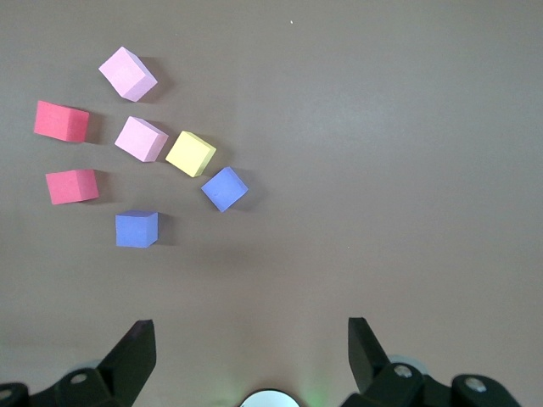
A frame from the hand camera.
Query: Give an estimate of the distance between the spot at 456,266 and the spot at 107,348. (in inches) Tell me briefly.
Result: I'd say 30.6in.
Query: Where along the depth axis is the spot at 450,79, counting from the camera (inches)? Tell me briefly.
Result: Somewhere near 24.5in.
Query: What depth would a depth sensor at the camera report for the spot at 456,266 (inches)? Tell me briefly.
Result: It's about 26.6in away.
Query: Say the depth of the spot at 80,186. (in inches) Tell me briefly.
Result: Estimated at 24.2in.
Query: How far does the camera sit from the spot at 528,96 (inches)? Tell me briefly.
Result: I'd say 24.5in.
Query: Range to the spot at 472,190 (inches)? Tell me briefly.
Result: It's about 25.7in away.
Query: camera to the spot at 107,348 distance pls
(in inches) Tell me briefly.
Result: Around 28.7in.
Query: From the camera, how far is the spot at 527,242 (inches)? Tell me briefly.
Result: Roughly 26.2in.
